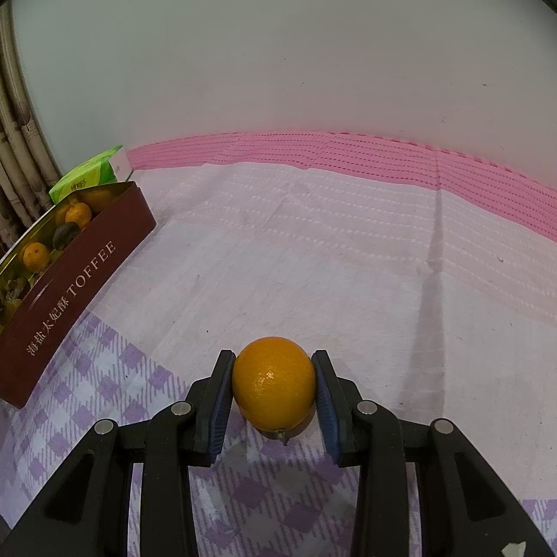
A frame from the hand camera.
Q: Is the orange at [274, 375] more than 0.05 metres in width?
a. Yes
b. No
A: b.
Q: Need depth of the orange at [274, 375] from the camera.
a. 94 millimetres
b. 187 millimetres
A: a.
